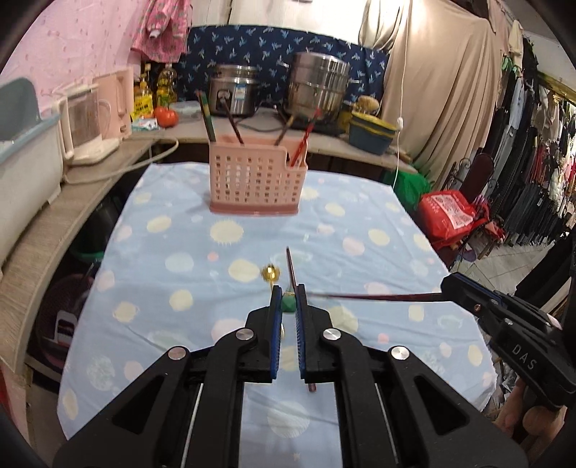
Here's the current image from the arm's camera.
depth at the tall steel pot located at (317, 86) (cm): 77
farther one between the rice cooker located at (232, 90) and the blue spotted tablecloth located at (173, 230): rice cooker
the small gold ornament located at (270, 274) distance from viewpoint (cm): 33
viewer distance to the red bag located at (450, 216) (cm): 92
